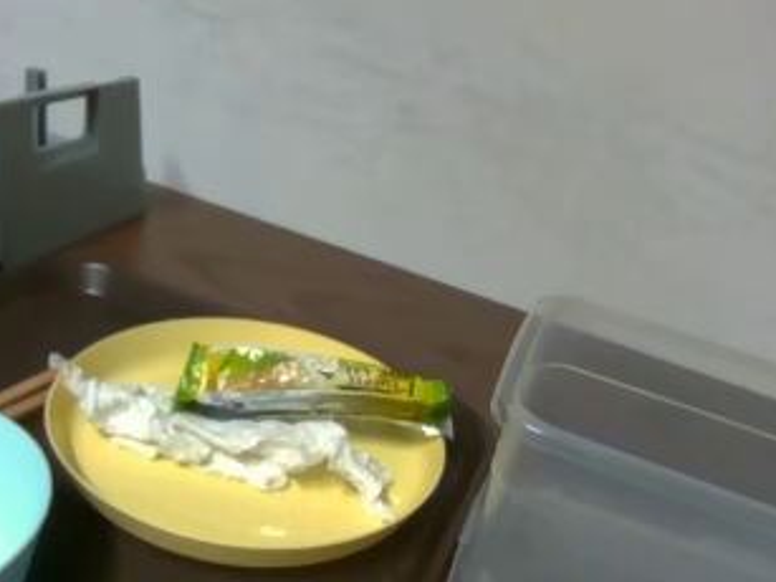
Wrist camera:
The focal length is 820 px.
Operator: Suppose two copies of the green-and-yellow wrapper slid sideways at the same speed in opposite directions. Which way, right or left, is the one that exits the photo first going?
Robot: left
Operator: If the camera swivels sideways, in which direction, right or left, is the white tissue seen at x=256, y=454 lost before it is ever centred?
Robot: right
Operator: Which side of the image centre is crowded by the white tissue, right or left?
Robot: left
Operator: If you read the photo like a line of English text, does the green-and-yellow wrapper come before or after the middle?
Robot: before
